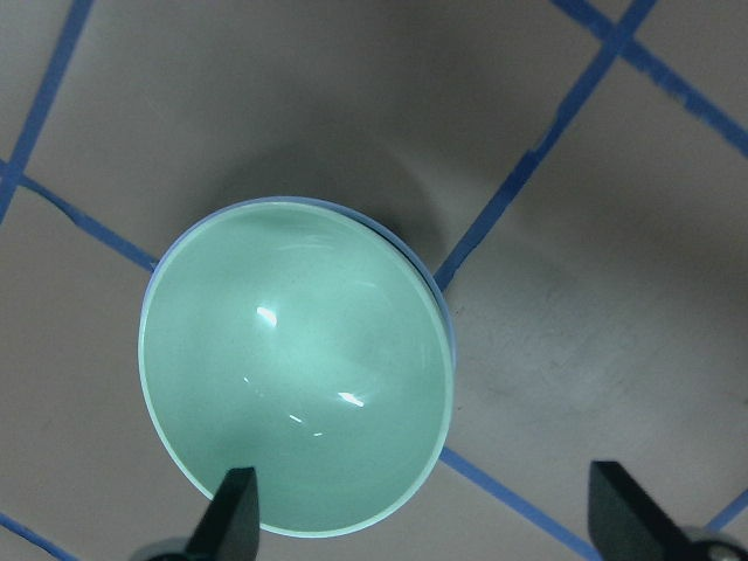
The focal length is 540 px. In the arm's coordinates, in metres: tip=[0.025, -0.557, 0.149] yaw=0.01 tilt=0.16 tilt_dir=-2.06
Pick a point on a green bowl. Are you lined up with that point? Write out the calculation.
Green bowl: at (297, 339)
Where the gripper would land: (420, 331)
Offset right in the picture: about -0.072 m
Offset up in the picture: about -0.013 m
Picture right, in the arm's axes = (cos(yaw), sin(yaw)) = (cos(0.01), sin(0.01)) = (1.000, 0.010)
Picture up, in the arm's axes = (-sin(yaw), cos(yaw)) = (-0.010, 1.000)
Move = offset right * picture right + offset up * picture up = -0.072 * (1.000, 0.010) + (-0.013) * (-0.010, 1.000) = (-0.072, -0.014) m
Target = tip + move = (0.025, -0.557) + (-0.072, -0.014) = (-0.047, -0.571) m
Distance to move = sqrt((-0.072)^2 + (-0.014)^2) = 0.073 m
Lined up (within 0.02 m)? 0.073 >= 0.02, so no
